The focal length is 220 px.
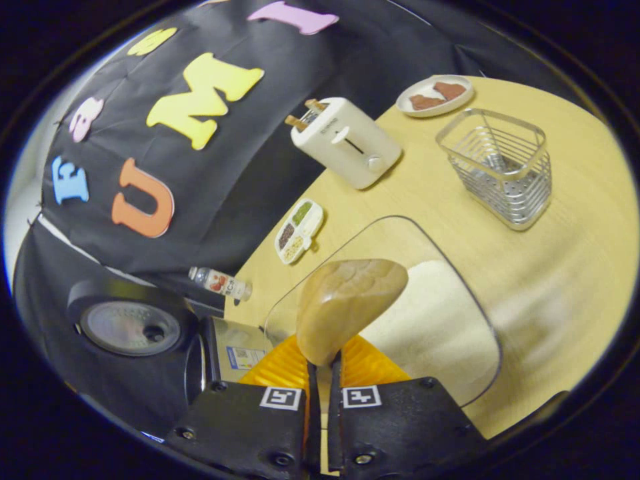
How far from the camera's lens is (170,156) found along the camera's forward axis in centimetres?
54.3

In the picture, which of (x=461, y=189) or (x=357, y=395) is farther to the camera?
(x=461, y=189)

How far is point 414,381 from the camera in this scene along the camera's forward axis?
0.063m

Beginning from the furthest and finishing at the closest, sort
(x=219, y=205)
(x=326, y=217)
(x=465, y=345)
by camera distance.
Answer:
(x=219, y=205)
(x=326, y=217)
(x=465, y=345)

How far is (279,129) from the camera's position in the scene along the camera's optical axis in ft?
1.837

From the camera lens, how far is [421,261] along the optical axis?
24.0 centimetres

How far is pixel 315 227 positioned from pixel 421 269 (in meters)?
0.276

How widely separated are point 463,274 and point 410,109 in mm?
414

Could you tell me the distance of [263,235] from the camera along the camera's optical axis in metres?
0.771

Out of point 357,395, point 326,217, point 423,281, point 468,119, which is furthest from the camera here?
point 326,217

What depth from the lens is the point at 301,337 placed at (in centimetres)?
8.8

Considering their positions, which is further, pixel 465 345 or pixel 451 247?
pixel 451 247

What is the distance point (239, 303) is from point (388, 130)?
0.709 m

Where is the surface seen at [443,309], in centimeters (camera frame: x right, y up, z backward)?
(12.5, -7.9, -17.9)

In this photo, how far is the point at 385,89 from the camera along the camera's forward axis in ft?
1.638

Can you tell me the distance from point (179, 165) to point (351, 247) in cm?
64.4

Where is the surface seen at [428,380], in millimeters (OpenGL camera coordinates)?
(45, -66, -62)

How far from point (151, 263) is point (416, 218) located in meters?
1.006

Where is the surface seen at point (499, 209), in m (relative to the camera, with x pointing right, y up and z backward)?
(0.186, 0.038, -0.162)

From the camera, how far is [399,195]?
31.9 cm

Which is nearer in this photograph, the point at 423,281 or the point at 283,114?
the point at 423,281

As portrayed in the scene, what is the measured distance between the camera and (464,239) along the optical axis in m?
0.205

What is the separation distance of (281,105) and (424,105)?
1.333 ft
